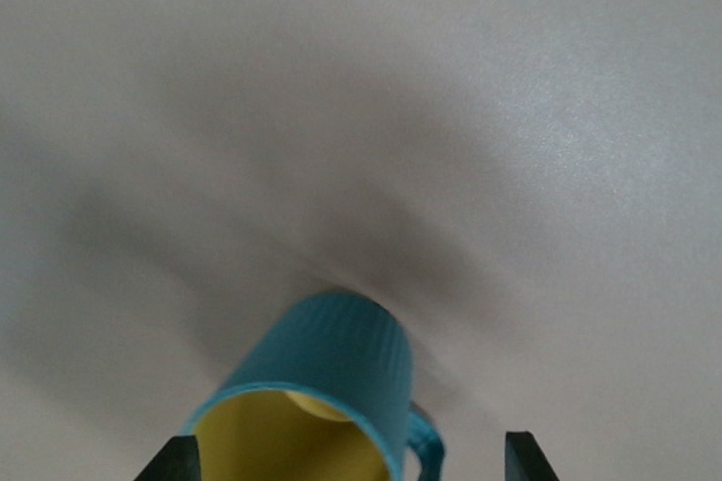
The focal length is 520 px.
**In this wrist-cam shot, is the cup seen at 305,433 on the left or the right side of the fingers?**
left

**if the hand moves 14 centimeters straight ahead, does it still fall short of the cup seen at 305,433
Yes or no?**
No.

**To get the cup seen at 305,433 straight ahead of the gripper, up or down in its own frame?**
Down.

